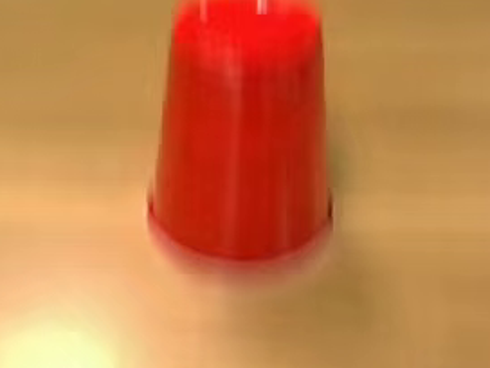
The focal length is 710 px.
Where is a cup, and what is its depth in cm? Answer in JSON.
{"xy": [240, 193], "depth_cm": 30.6}
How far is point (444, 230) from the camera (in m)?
0.35
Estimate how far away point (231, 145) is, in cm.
29.3
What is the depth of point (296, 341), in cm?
30.4
